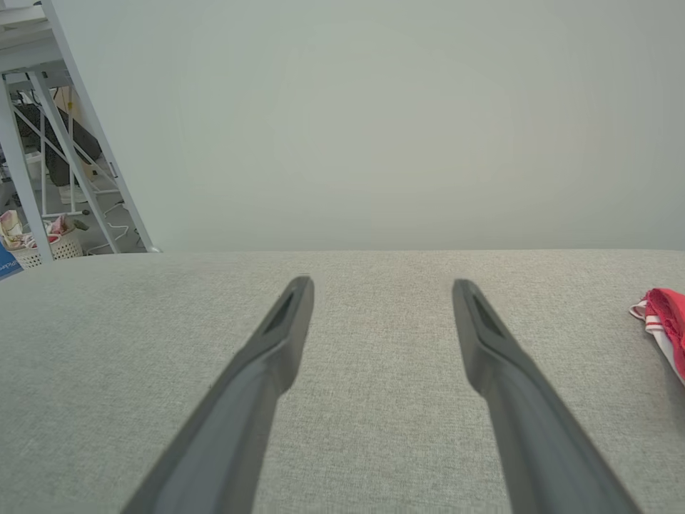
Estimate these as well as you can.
(1) Estimate the real-world distance between pixel (x=93, y=244) and pixel (x=554, y=441).
A. 3042 millimetres
B. 4655 millimetres
C. 1987 millimetres
D. 7124 millimetres
Solution: C
(2) Find the distance between pixel (x=491, y=160) and pixel (x=482, y=445).
A. 169 millimetres
B. 284 millimetres
C. 101 millimetres
D. 477 millimetres
Solution: D
(3) Estimate the distance that separates pixel (x=377, y=348) and pixel (x=43, y=101).
A. 886 millimetres
B. 488 millimetres
C. 1611 millimetres
D. 2929 millimetres
Solution: C
(4) Which is at less depth: pixel (x=43, y=101) or pixel (x=93, y=244)?
A. pixel (x=93, y=244)
B. pixel (x=43, y=101)
Solution: B
(5) Does the camera see pixel (x=377, y=348) from a shorter distance than pixel (x=554, y=441)?
A. Yes
B. No
Solution: B
(6) Pixel (x=491, y=160) and pixel (x=482, y=445): which one is nearer to the camera?
A. pixel (x=482, y=445)
B. pixel (x=491, y=160)
Solution: A
(7) Depth of pixel (x=199, y=340) from the viewer?
A. 337 millimetres
B. 585 millimetres
C. 194 millimetres
Solution: A
